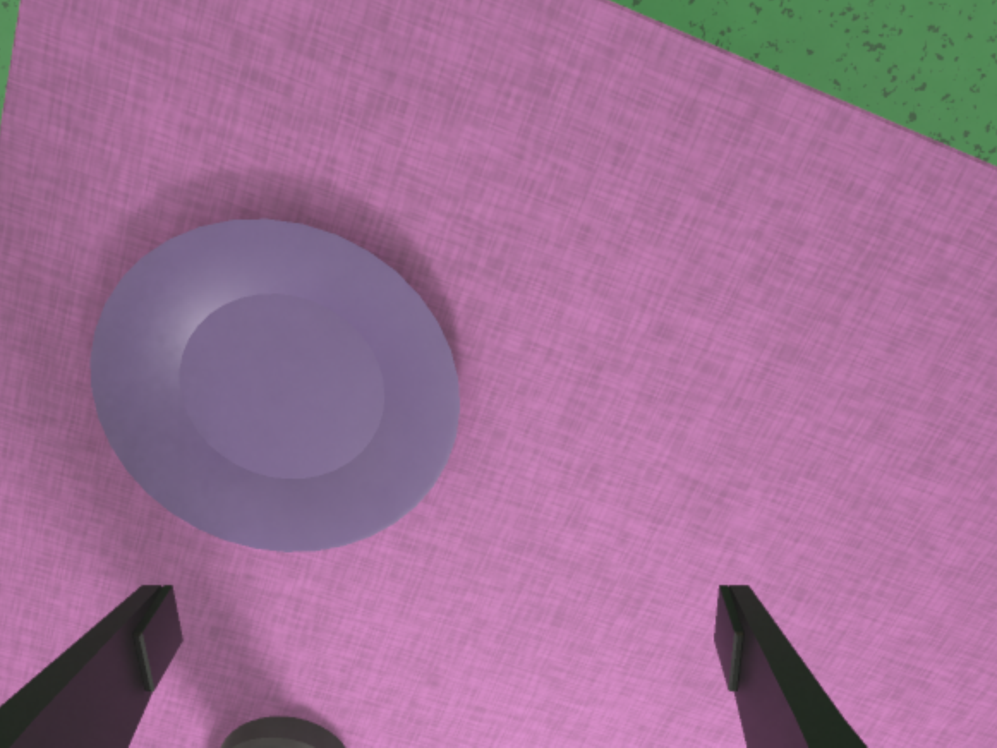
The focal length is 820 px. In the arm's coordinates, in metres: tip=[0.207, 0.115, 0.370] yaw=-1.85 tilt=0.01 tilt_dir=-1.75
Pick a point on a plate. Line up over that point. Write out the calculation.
Plate: pixel (275, 385)
Spot straight below the gripper: (494, 254)
Offset right in the image ≈ -0.119 m
Offset up in the image ≈ -0.072 m
Image right, in the arm's axes = (cos(yaw), sin(yaw)) = (cos(-1.85), sin(-1.85)) = (-0.276, -0.961)
Image up, in the arm's axes = (-sin(yaw), cos(yaw)) = (0.961, -0.276)
Move = offset right × image right + offset up × image up = -0.119 × (-0.276, -0.961) + (-0.072) × (0.961, -0.276) = (-0.036, 0.134) m
New position = tip + move = (0.207, 0.115) + (-0.036, 0.134) = (0.171, 0.249) m
Distance to move = √((-0.036)² + 0.134²) = 0.139 m
Lined up before the move (within 0.02 m)? 0.139 ≥ 0.02, so no
